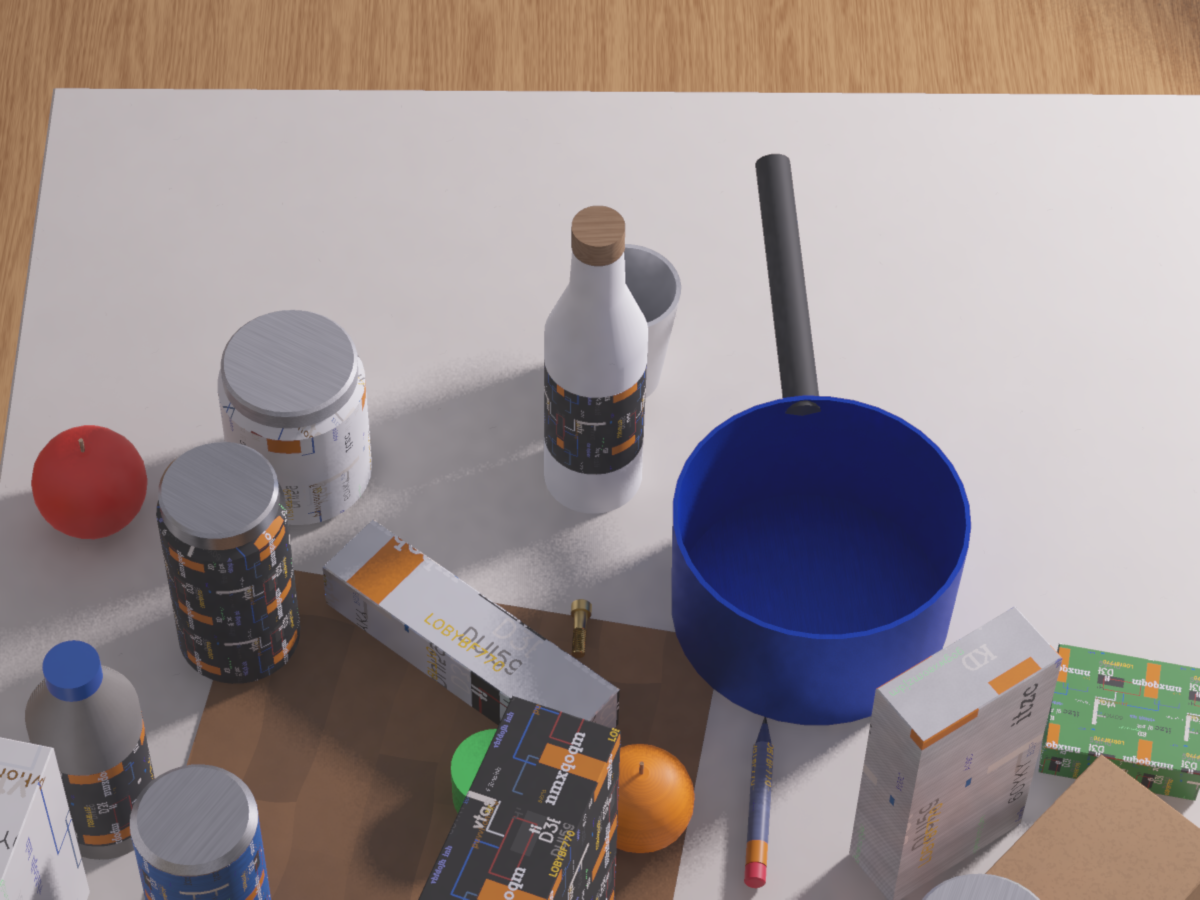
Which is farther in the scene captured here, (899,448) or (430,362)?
(430,362)

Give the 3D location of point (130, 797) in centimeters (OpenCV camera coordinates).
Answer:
(-25.6, 19.0, 164.2)

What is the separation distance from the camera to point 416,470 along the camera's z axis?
1844 millimetres

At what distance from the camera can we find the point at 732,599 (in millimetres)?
1783

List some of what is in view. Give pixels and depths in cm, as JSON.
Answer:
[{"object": "pot", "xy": [812, 528], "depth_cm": 181.5}, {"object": "marker", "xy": [759, 809], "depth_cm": 169.1}]

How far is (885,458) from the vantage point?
1.78 meters

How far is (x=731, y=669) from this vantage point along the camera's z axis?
5.636 feet

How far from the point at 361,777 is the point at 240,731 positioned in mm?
77

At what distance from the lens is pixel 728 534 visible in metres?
1.81

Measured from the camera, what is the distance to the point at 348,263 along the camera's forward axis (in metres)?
1.94

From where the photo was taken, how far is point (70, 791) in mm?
1621

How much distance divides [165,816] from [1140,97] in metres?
0.88

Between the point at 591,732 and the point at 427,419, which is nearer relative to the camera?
the point at 591,732

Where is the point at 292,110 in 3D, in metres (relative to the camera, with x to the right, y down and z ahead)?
(-0.206, -0.228, 2.021)

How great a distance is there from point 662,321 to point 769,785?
293 millimetres

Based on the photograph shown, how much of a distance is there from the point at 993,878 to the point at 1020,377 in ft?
1.53

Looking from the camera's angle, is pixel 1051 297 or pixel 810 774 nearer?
pixel 810 774

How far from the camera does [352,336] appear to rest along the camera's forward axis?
1.91 m
